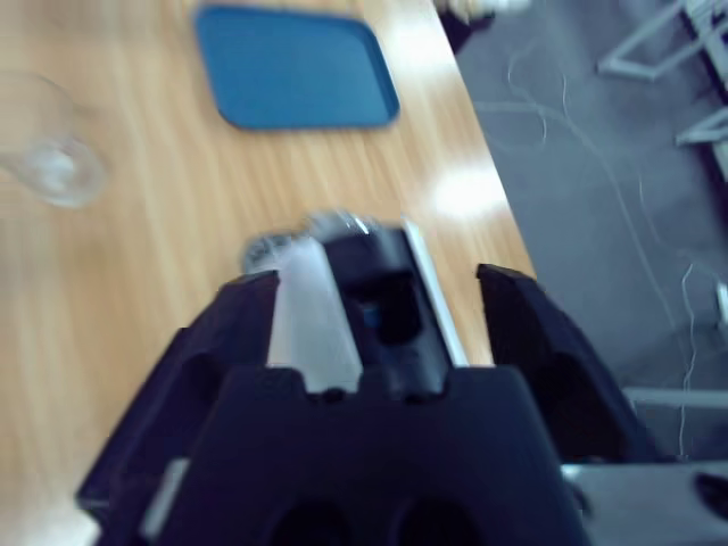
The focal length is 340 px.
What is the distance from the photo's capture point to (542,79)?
6.404 ft

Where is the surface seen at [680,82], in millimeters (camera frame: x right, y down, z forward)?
(2593, -1745, 2738)

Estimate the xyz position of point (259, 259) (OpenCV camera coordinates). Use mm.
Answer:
(-113, -29, 338)

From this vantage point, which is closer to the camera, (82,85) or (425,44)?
(82,85)

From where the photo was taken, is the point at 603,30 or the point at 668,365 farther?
the point at 603,30

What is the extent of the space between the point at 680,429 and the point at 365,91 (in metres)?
2.325

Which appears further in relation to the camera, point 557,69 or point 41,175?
point 557,69

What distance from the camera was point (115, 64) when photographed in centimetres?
34.6

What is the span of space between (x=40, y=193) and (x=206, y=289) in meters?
0.166

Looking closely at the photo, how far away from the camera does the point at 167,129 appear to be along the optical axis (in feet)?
1.163

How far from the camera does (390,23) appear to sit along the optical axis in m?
0.512

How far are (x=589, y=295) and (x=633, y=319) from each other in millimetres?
334

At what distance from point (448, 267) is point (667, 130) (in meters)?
3.089

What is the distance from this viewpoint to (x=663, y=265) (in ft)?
6.609

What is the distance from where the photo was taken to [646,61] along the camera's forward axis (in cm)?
249.4

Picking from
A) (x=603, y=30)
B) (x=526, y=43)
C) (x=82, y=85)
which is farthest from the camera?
(x=603, y=30)

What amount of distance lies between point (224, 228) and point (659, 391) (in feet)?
5.816

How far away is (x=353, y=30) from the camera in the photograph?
480 mm

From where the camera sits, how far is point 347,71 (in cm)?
46.0

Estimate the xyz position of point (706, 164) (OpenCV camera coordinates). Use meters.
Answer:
(2.648, -0.992, 2.595)

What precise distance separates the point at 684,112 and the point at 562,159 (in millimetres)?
1791

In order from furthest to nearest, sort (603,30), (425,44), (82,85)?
1. (603,30)
2. (425,44)
3. (82,85)

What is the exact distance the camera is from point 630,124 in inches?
88.20
